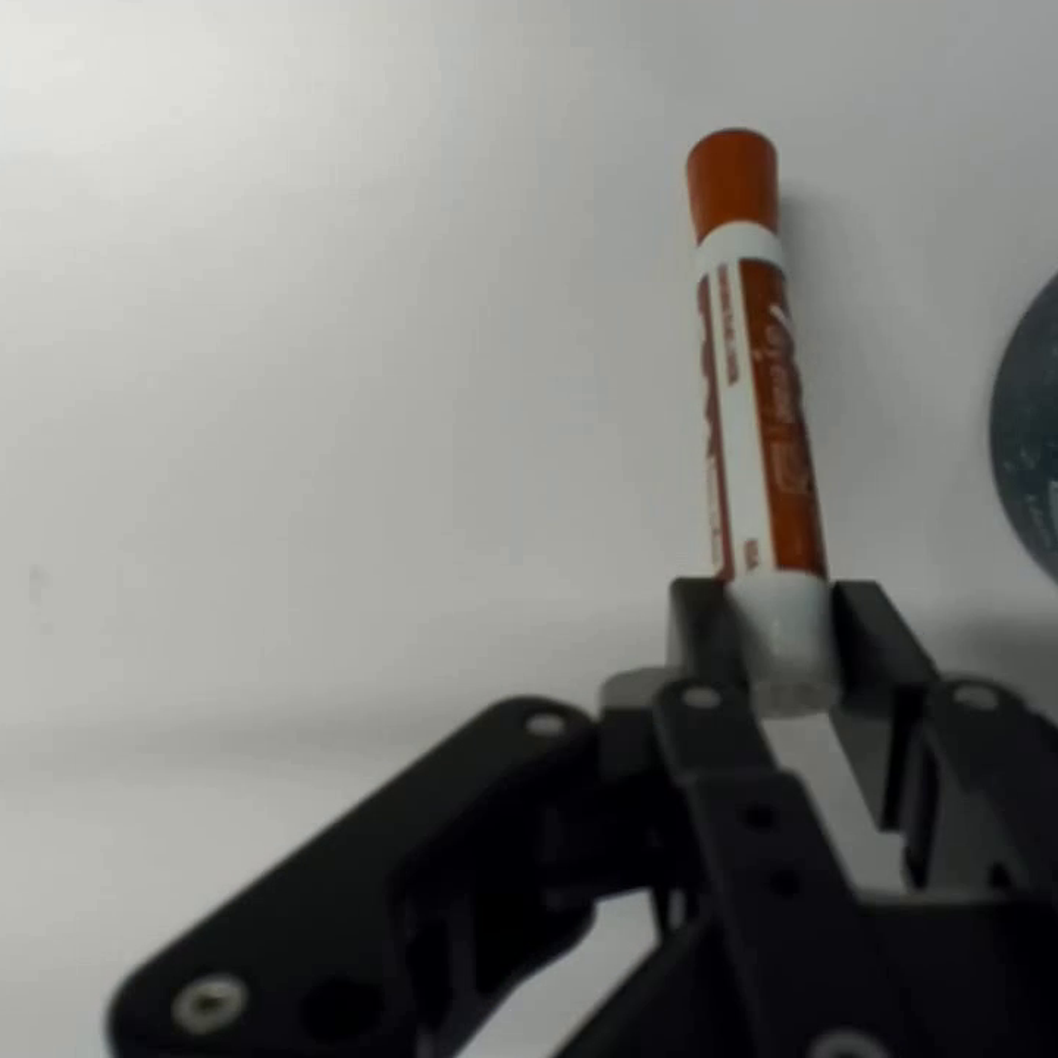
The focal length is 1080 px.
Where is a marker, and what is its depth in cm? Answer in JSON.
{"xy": [763, 494], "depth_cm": 17.5}
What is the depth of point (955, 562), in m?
0.251
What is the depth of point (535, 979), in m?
0.259
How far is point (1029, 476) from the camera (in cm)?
23.0
